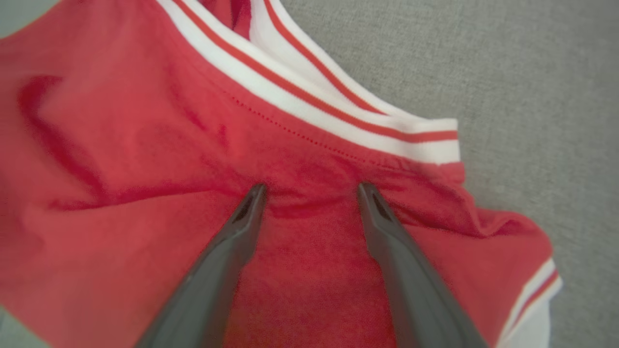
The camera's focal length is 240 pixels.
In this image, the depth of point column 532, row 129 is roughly ten centimetres.
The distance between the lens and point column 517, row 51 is ten centimetres.
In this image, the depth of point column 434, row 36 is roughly eleven centimetres.
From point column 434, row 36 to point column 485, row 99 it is four centimetres.
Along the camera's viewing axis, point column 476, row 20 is eleven centimetres out.
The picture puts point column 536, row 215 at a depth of nine centimetres.
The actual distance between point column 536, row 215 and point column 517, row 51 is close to eight centimetres.
